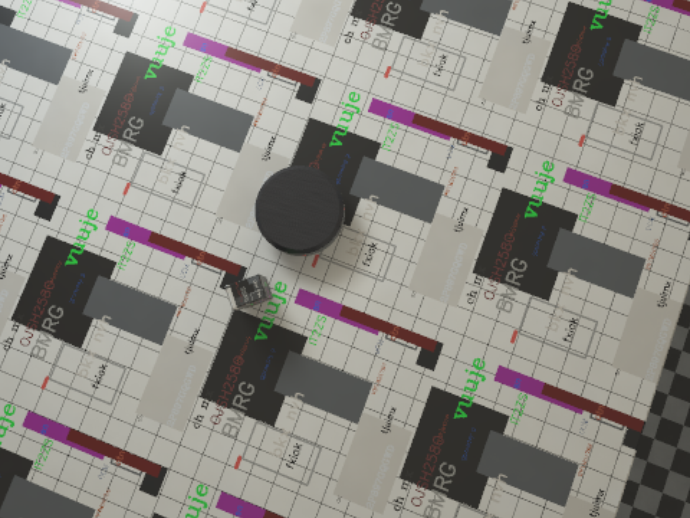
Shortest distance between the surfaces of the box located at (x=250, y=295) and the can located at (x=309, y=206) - 0.029 m
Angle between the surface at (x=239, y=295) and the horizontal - 1 degree
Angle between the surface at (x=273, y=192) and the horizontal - 1 degree
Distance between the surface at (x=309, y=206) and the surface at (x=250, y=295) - 0.101 m
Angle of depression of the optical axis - 85 degrees
